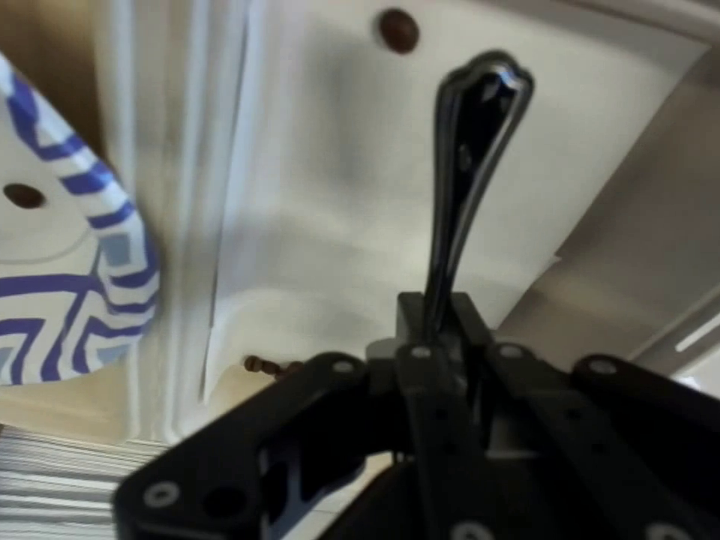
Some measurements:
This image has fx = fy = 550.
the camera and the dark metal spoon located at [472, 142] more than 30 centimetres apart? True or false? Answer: false
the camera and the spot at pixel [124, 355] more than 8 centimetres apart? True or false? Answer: true
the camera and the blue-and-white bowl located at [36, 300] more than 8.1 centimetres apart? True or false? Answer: true
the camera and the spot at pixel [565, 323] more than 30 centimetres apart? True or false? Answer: false
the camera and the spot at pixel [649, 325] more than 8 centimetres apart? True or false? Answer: true
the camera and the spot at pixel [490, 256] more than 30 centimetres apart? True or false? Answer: false
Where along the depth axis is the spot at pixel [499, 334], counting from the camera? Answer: roughly 23.6 centimetres
